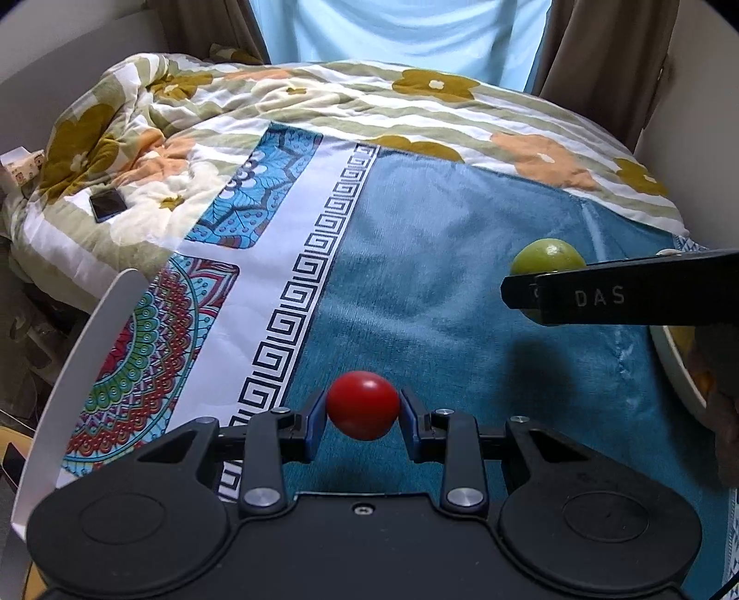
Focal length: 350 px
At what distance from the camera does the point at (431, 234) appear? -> 26.9 cm.
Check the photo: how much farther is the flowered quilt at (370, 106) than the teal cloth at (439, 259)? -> 57.2 cm.
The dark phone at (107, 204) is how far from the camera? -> 58.1 cm.
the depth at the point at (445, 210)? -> 28.7 cm.
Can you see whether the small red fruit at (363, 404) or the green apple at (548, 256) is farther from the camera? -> The green apple.
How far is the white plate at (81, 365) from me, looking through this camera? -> 16.0 cm.
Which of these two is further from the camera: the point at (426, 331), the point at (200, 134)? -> The point at (200, 134).
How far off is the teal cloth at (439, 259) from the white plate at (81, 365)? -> 26.2 cm.
